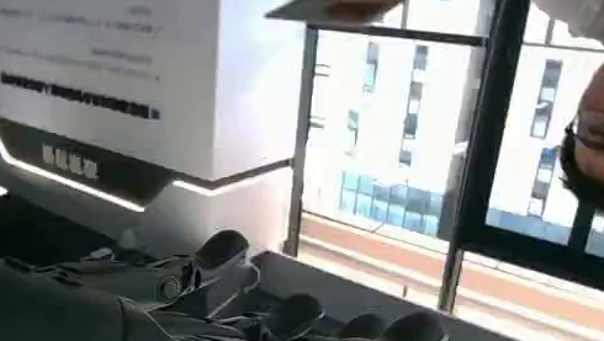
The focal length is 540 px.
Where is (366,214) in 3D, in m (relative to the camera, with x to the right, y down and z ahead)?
(0.475, 0.333, 3.955)

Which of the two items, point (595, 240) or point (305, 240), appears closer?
point (595, 240)

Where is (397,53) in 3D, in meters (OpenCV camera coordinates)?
(0.640, -0.785, 3.633)

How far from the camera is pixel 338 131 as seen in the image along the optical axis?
12.961ft

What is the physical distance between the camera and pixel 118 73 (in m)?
3.41

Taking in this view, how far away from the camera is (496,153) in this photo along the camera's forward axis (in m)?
3.26

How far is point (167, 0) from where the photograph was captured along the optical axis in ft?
10.28

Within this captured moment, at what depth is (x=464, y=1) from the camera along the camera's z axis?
339.0 centimetres

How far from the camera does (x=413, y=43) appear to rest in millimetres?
3571

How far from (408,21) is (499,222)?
1438 millimetres

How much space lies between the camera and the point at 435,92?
3536 mm

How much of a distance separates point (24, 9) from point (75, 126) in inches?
34.97

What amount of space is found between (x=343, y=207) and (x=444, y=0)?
1.60 meters

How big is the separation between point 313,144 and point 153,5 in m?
1.53

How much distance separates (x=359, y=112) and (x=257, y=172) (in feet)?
2.81

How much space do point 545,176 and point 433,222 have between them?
811mm

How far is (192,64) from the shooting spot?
3138 mm

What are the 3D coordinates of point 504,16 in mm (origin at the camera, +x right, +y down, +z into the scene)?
(1164, -885, 3113)

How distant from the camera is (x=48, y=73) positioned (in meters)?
3.72
